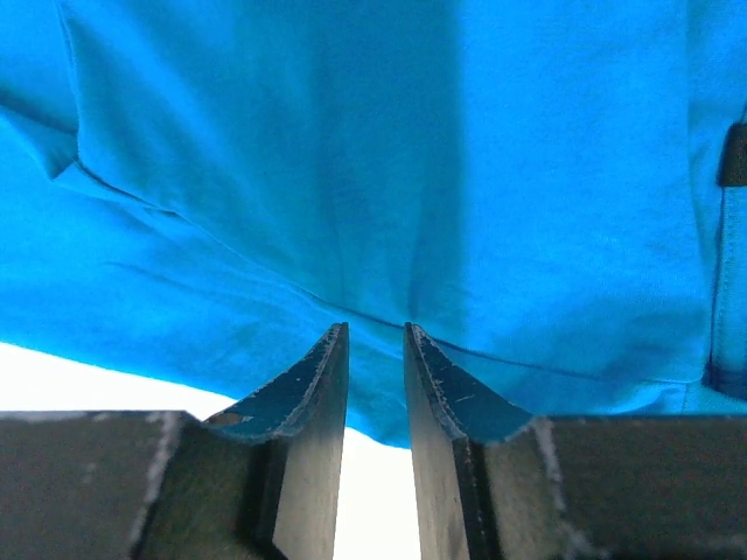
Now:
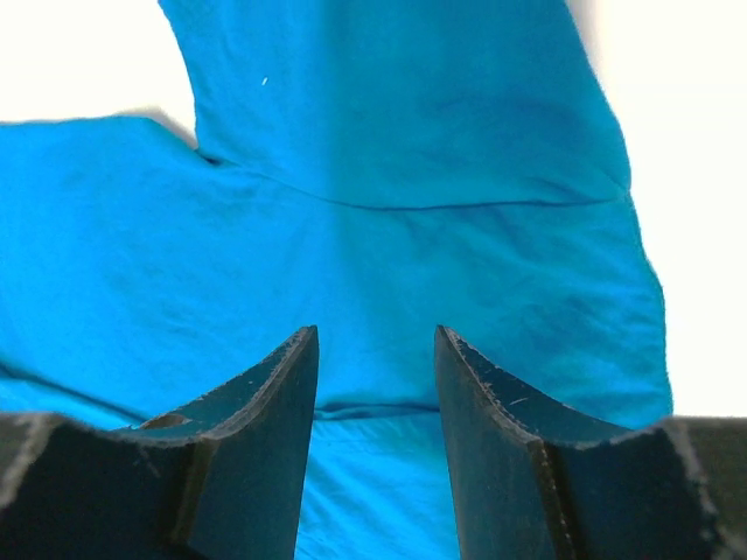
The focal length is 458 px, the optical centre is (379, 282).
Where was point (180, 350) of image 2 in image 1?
out of view
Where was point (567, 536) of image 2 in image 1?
on the gripper
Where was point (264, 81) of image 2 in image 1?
out of view
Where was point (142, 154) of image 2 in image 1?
out of view
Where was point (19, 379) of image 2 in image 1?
out of view
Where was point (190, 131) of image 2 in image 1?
out of view
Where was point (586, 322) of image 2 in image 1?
out of view
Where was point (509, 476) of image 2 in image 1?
on the gripper
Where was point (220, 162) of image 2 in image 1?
out of view
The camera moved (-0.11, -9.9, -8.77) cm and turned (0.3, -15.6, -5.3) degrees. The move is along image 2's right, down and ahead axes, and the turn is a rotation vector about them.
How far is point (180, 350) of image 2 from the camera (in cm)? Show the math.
Same point in image 1: out of view, so can't triangulate
Depth ≈ 32.1 cm
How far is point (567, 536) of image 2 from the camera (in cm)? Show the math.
Same point in image 1: it moves with the camera, so can't triangulate
Depth ≈ 5.2 cm
